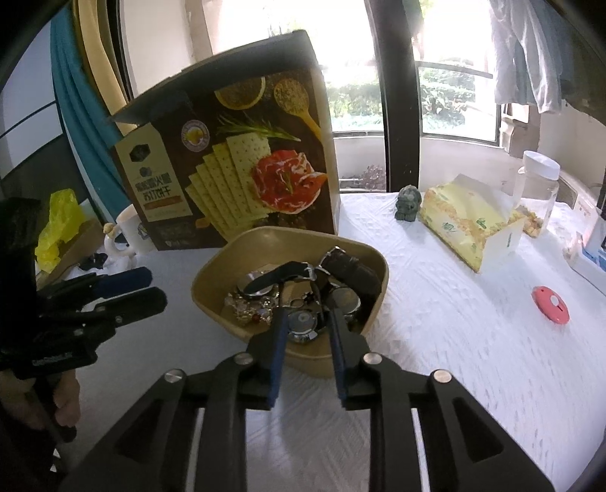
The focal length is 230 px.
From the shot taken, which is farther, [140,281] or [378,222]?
[378,222]

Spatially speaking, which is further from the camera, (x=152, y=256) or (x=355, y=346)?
(x=152, y=256)

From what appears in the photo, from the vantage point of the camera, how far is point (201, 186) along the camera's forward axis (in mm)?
266

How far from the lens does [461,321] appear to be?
0.562ft

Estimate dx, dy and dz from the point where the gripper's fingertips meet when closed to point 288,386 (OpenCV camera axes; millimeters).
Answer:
(-16, 71, 35)

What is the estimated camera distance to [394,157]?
0.431 metres

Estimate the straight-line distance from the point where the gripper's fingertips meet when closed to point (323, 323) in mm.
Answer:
72

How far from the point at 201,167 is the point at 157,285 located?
18.4 cm

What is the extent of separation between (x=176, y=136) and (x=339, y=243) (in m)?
0.226

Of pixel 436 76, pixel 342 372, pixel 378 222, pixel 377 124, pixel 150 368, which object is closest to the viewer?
pixel 342 372

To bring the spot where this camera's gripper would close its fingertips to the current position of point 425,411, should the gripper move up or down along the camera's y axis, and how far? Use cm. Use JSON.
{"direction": "down", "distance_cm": 2.0}

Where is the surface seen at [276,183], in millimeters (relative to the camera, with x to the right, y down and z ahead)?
(-33, -79, 252)

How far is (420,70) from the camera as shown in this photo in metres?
1.208

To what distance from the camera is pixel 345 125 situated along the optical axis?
1.758 meters

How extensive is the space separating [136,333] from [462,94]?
90.63 inches

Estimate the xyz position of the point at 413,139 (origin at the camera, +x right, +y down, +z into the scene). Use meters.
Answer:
(0.215, -0.229, 0.390)

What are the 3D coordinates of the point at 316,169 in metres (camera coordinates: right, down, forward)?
(0.011, -0.089, 0.237)

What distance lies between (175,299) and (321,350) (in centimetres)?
20.1

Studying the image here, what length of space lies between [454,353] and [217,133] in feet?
1.032

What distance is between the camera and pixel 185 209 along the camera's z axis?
0.963ft

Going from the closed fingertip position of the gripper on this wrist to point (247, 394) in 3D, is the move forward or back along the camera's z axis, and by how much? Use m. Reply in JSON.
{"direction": "back", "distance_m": 0.064}

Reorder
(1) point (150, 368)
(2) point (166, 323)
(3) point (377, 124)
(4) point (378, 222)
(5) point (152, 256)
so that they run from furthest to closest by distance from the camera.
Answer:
1. (3) point (377, 124)
2. (5) point (152, 256)
3. (4) point (378, 222)
4. (2) point (166, 323)
5. (1) point (150, 368)

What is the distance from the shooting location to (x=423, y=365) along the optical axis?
153 millimetres

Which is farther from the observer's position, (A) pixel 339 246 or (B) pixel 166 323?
(B) pixel 166 323

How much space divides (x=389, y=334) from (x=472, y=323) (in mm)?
82

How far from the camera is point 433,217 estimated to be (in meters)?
0.259

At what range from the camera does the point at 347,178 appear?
1.823 meters
